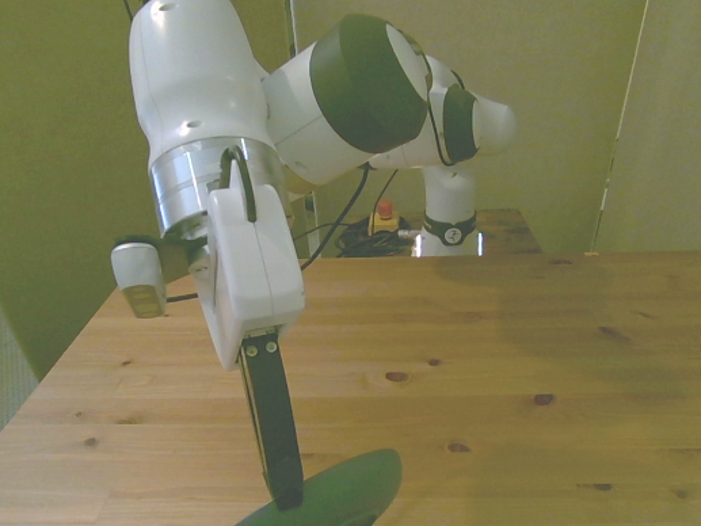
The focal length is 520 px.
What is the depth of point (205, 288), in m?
0.390
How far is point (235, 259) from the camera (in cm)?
24.3
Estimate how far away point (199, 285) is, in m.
0.390
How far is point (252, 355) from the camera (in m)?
0.307
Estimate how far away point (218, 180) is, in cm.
30.8
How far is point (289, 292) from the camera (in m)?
0.246
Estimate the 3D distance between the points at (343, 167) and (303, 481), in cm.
23.1
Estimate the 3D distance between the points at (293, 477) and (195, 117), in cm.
22.6
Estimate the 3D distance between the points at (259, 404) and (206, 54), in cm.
21.8
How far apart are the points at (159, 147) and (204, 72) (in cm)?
5.4
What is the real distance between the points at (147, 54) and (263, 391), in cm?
22.2
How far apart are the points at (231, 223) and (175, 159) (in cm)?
9.3
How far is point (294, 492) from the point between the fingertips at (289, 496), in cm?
0.8
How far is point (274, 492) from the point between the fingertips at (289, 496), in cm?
1.3
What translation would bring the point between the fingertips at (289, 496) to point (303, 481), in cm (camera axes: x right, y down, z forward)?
0.9, -1.0, -0.3
